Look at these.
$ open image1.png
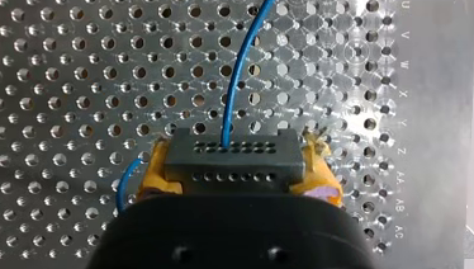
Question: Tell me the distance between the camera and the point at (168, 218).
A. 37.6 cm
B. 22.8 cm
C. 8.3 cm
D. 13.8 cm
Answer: C

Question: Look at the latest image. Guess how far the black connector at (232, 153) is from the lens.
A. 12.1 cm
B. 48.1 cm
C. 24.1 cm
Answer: A

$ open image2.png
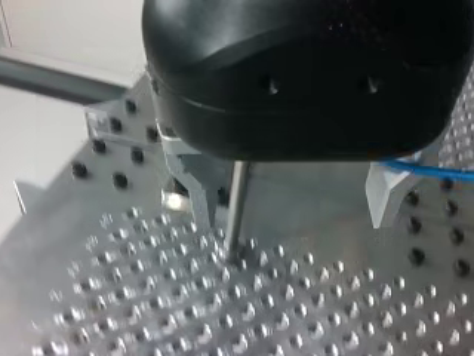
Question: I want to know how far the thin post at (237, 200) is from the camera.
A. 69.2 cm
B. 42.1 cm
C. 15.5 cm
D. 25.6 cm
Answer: D

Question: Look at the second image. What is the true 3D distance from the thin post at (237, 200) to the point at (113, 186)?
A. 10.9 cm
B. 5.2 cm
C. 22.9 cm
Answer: A

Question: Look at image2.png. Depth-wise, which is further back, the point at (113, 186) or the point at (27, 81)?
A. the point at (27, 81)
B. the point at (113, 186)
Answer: A

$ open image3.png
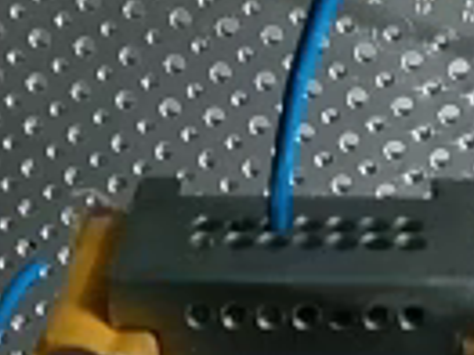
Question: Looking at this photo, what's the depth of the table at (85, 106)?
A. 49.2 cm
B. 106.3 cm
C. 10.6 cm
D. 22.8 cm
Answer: A

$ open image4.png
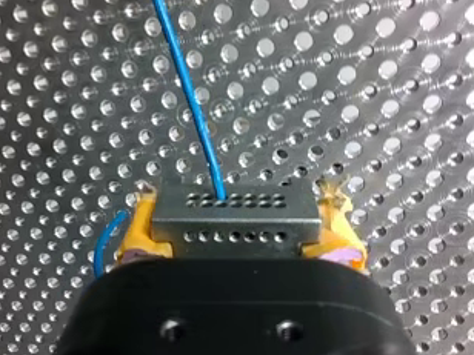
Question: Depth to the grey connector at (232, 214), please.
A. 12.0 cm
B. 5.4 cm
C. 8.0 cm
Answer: A

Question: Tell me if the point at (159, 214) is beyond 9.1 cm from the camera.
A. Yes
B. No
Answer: A

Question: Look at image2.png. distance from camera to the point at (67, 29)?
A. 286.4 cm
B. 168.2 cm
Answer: B

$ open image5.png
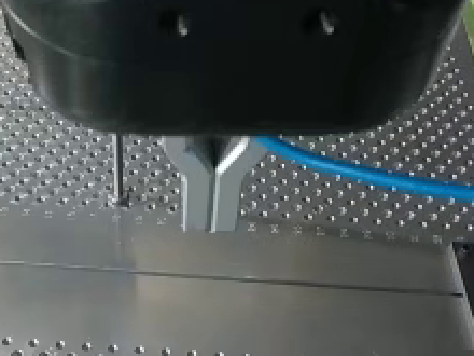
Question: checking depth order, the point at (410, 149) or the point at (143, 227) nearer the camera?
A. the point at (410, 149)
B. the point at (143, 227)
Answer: B

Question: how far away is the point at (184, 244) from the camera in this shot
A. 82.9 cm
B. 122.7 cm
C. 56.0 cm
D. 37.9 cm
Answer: C

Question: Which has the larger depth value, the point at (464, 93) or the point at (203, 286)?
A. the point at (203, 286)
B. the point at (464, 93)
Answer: B

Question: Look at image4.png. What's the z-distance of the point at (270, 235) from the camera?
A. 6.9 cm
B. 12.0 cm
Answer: B

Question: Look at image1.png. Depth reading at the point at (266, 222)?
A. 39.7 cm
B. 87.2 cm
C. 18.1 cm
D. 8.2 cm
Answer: D

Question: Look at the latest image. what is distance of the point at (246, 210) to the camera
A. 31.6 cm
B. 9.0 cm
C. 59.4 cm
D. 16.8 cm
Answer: C

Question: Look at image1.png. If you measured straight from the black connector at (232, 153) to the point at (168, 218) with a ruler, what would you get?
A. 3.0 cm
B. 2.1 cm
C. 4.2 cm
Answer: C

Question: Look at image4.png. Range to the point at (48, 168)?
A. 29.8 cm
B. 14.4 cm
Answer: A

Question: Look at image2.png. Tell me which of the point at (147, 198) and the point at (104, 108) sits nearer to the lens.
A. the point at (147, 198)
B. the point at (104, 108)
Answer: A

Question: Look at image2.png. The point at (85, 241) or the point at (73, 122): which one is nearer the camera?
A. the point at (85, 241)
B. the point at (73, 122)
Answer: A

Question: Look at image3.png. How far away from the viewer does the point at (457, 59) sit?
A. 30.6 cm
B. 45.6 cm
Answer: B

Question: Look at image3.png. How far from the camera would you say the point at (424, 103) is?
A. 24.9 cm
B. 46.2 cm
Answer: B

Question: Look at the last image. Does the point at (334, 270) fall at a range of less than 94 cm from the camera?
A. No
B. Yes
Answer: B

